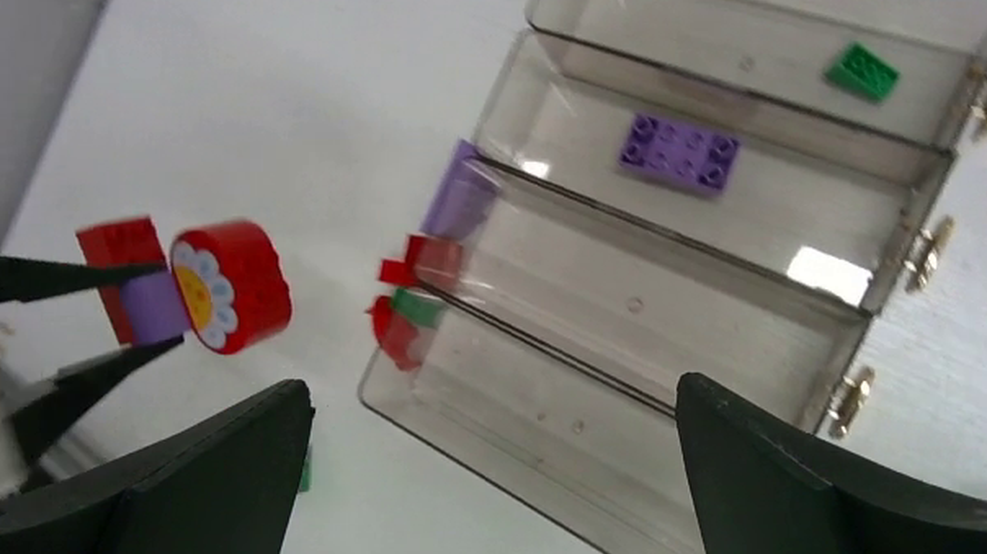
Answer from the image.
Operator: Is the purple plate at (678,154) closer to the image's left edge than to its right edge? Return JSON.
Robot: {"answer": "no"}
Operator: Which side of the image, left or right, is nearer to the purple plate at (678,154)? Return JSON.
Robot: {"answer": "right"}
